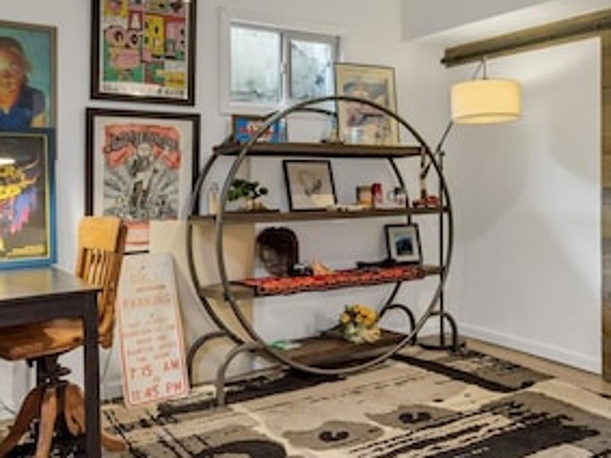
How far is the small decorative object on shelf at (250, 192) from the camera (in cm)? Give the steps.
Edges: (226, 194), (268, 194)
Real span ≈ 23.1 cm
Span in pixels = 268 - 226 = 42 px
Focal length ≈ 660 px
Distance from the camera = focal length * real span / span in pixels = 660 * 23.1 / 42 = 363.0 cm
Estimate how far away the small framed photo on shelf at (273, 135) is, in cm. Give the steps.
Edges: (231, 128), (287, 128)
Real span ≈ 32.6 cm
Span in pixels = 287 - 231 = 56 px
Distance from the camera = focal length * real span / span in pixels = 660 * 32.6 / 56 = 384.2 cm
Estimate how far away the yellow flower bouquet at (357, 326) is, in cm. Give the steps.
Edges: (335, 326), (379, 326)
Real span ≈ 27.1 cm
Span in pixels = 379 - 335 = 44 px
Distance from the camera = focal length * real span / span in pixels = 660 * 27.1 / 44 = 406.5 cm
